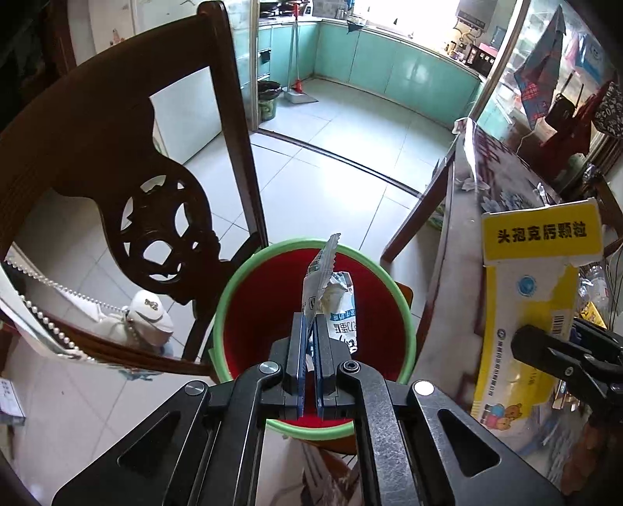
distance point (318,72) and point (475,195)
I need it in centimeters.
267.1 centimeters
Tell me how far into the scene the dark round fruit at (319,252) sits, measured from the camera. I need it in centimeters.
can't see any dark round fruit
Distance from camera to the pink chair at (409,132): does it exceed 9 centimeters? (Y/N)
pink chair not visible
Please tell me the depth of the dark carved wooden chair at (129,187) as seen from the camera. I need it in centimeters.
19.9 centimeters
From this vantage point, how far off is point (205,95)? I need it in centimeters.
111.3 centimeters
